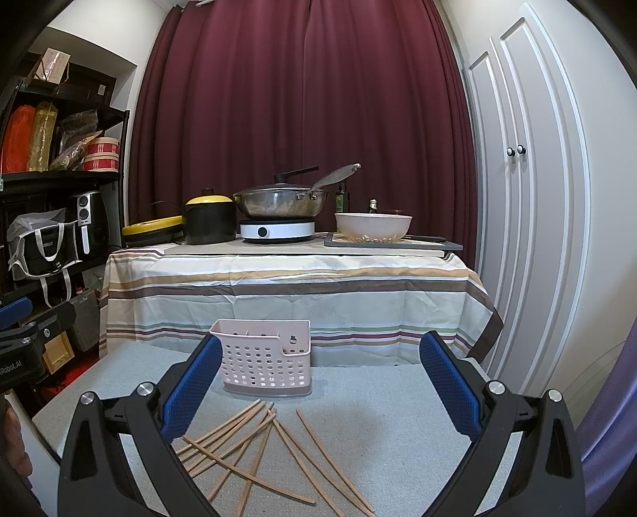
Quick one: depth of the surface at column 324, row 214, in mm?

1064 mm or so.

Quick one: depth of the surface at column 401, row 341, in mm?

609 mm or so.

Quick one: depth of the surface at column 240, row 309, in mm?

620 mm or so.

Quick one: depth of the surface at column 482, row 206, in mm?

931 mm or so.

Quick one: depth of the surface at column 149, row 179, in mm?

1006 mm or so.

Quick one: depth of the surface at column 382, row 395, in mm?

426 mm or so.

